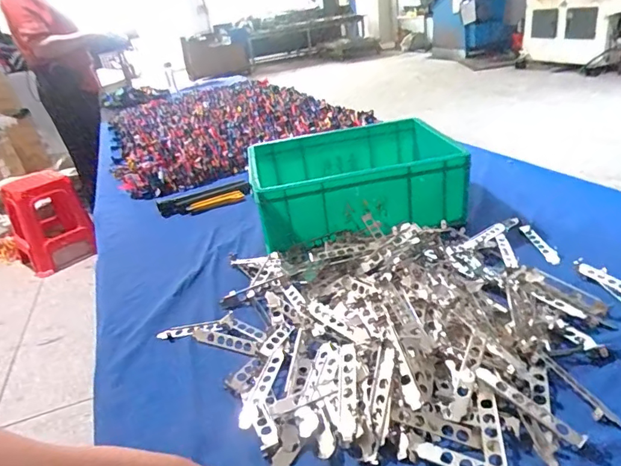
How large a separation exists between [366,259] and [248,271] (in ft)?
0.734

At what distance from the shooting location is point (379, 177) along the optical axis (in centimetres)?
86.7

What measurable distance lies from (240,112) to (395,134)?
45.44 inches

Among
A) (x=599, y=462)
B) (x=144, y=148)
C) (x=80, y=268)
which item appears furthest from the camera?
(x=80, y=268)

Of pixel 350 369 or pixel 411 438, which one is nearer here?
pixel 411 438

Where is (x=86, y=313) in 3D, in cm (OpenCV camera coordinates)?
(-103.3, 37.3, 216.1)

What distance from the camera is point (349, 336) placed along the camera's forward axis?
61.3 cm

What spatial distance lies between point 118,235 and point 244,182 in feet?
1.147

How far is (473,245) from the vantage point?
2.709 ft

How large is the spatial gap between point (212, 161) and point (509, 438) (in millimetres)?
1175

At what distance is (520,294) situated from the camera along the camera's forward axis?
65.3 cm

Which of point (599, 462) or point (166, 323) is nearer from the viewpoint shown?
point (599, 462)

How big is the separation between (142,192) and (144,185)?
0.098 ft

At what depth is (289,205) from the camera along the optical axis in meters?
0.862

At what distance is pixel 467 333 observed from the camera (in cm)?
59.9

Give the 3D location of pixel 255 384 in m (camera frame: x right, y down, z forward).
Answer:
(-0.070, 0.193, 0.598)

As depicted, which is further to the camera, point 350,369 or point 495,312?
point 495,312

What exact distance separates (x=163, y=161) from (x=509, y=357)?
4.070ft

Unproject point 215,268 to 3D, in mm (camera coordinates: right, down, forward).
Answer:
(-181, 68, 892)

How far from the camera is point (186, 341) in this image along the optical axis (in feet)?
2.324

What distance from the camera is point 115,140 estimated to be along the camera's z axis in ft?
6.730

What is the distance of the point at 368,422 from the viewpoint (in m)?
0.506

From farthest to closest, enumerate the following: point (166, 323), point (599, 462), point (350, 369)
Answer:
point (166, 323) → point (350, 369) → point (599, 462)
